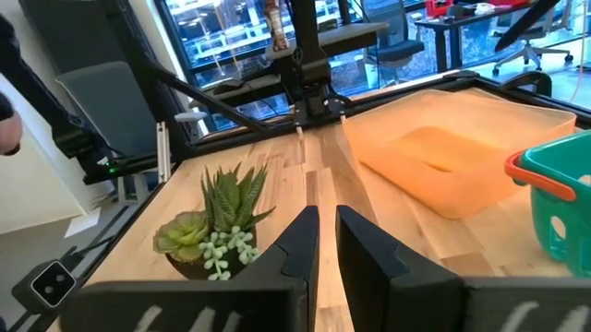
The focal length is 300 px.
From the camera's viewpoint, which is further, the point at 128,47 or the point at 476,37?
the point at 476,37

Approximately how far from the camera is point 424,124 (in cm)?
55.5

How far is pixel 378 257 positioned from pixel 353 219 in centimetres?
2.4

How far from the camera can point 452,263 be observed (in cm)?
28.3

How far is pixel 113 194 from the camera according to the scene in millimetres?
2967

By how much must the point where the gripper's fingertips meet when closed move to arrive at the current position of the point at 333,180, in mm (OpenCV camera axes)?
(42, 5, 369)

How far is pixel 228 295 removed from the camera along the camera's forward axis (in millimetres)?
34

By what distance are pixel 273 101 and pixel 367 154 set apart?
74.4 cm

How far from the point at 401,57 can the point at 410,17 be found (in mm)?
503

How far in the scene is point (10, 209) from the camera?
2.612 m

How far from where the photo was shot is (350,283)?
85 millimetres

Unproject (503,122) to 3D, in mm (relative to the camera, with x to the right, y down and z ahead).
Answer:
(311, -67, 455)

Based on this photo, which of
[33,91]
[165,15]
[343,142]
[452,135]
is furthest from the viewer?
[165,15]

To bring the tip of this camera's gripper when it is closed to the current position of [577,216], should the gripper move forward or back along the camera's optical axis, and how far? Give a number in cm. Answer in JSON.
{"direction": "forward", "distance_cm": 8.4}

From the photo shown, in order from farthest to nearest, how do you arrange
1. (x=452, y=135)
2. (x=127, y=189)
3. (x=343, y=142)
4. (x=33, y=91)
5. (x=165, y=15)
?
1. (x=165, y=15)
2. (x=127, y=189)
3. (x=33, y=91)
4. (x=343, y=142)
5. (x=452, y=135)

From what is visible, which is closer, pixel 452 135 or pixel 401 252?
pixel 401 252

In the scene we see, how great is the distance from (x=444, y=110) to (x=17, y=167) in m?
3.223

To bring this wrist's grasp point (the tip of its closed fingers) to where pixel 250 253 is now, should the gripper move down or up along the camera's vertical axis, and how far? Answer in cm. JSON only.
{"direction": "down", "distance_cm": 6.9}

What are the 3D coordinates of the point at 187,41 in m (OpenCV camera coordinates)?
(-1.290, -1.412, 3.380)

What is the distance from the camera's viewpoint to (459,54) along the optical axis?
332.9cm

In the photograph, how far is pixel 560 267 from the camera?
0.253m

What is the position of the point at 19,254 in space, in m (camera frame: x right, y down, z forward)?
(-2.193, 0.689, 2.303)

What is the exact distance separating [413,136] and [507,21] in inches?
143.63

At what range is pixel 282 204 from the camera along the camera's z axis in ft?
1.491

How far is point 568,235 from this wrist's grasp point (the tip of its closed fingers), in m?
0.216

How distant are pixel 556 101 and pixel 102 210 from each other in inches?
123.88
